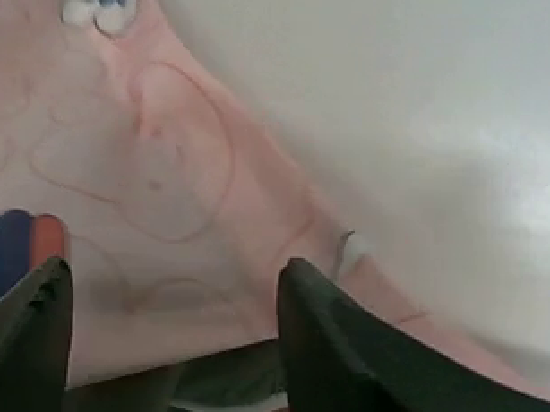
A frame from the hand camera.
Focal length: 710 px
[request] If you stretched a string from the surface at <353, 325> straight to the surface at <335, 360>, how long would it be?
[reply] Close to 0.5 inches.
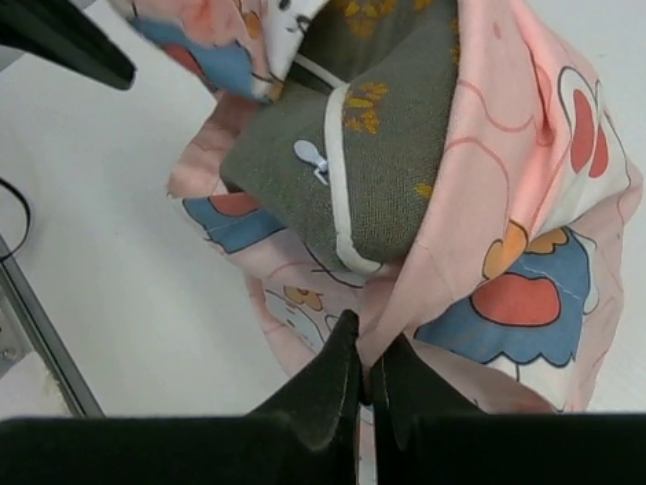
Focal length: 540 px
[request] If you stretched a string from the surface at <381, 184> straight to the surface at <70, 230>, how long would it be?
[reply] Close to 19.0 inches.
